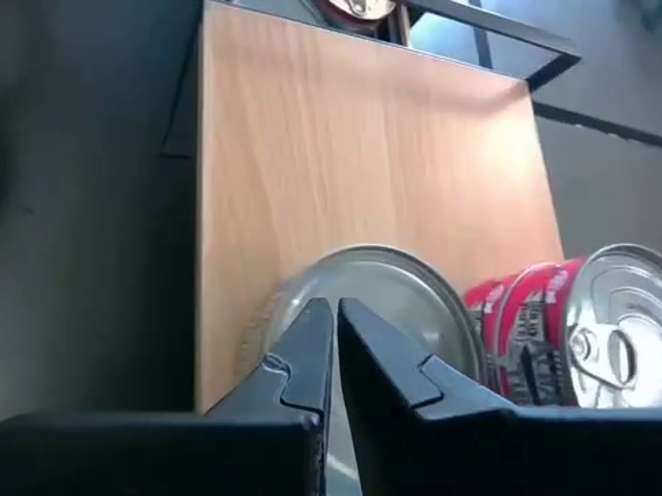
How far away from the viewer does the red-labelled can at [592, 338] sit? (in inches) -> Depth: 6.1 in.
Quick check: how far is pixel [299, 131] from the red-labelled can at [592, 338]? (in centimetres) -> About 13.9 cm, straight-line.
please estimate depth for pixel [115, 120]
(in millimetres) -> About 311 mm.
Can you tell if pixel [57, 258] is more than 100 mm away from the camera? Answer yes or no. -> yes
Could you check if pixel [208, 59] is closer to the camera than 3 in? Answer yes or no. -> no
